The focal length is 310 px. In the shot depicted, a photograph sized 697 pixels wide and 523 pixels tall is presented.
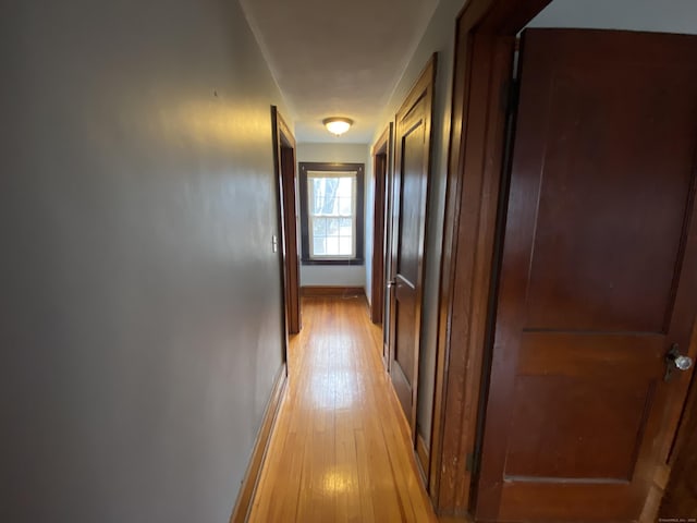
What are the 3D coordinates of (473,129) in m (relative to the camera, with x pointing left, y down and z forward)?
(-0.46, -0.49, 1.14)

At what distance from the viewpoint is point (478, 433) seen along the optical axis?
1376 millimetres

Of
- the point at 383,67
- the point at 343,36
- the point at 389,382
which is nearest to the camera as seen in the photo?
the point at 343,36

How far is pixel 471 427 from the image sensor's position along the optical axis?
1365 millimetres

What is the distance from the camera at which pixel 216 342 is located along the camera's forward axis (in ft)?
3.71

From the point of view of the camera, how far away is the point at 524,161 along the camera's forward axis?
114cm

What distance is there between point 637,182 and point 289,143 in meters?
2.46

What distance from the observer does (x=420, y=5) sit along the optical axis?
4.77 feet

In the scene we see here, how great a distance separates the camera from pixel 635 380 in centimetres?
128

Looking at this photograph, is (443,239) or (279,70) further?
(279,70)

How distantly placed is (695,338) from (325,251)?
13.3 feet

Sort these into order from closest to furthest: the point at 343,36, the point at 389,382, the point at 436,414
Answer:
the point at 436,414 < the point at 343,36 < the point at 389,382

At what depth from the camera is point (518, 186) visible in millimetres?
1151

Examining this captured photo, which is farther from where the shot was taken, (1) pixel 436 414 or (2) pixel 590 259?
(1) pixel 436 414

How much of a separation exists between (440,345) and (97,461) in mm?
1183

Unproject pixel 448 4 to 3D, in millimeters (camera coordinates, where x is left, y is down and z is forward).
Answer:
(-418, -1076, 1291)

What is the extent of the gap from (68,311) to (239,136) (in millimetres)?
1123

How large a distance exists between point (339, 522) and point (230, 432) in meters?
0.68

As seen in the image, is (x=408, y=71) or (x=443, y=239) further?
(x=408, y=71)

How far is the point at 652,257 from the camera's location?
3.91 feet

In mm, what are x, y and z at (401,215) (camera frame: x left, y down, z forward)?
(-368, -322, 2143)

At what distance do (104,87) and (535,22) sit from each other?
1393 millimetres

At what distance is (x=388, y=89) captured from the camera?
247 centimetres
